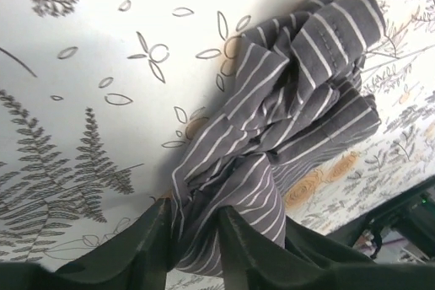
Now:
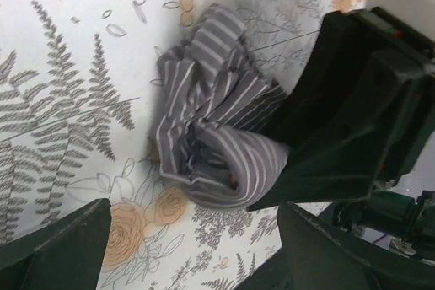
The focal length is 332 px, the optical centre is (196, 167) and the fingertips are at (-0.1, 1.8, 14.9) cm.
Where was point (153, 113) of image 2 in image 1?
[160, 174]
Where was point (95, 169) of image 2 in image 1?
[81, 233]
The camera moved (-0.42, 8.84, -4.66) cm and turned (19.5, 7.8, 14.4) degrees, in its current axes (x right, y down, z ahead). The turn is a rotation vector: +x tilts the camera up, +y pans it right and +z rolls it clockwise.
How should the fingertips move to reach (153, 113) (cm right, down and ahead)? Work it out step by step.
Match in image 1: (160, 174)
Lens distortion: small
Without the rotation = (160, 174) rotated by (-19.5, -7.8, -14.4) degrees = (127, 309)
Parallax in y = 309 - 113 = 196 px
Pixels from centre = 309 - 167 = 142 px
Depth = (focal length * move down - pixels from centre * move ahead) / parallax = (332 * 8.84 - 142 * (-4.66)) / 196 = (2934.88 - (-661.72)) / 196 = 3596.6 / 196 = 18.3 cm
Right of the camera = (x - centre x) * depth / focal length = (153 - 196) * 18.3 / 332 = -2.4 cm
Down from the camera = (y - centre y) * depth / focal length = (113 - 167) * 18.3 / 332 = -3.0 cm
From the fingertips = (right, down, depth) - fingertips = (-2.4, -3.0, 18.3) - (-0.1, 1.8, 14.9) = (-2.3, -4.8, 3.4) cm
Between the fingers? no
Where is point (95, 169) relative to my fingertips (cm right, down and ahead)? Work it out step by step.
Match in image 1: (81, 233)
Lens distortion: small
Without the rotation = (81, 233) rotated by (-19.5, -7.8, -14.4) degrees = (45, 414)
Parallax in y = 414 - 169 = 245 px
Pixels from centre = 414 - 167 = 247 px
Depth = (focal length * move down - pixels from centre * move ahead) / parallax = (332 * 8.84 - 247 * (-4.66)) / 245 = (2934.88 - (-1151.02)) / 245 = 4085.9 / 245 = 16.7 cm
Right of the camera = (x - centre x) * depth / focal length = (95 - 196) * 16.7 / 332 = -5.1 cm
Down from the camera = (y - centre y) * depth / focal length = (169 - 167) * 16.7 / 332 = 0.1 cm
From the fingertips = (right, down, depth) - fingertips = (-5.1, 0.1, 16.7) - (-0.1, 1.8, 14.9) = (-5.0, -1.7, 1.8) cm
Between the fingers? no
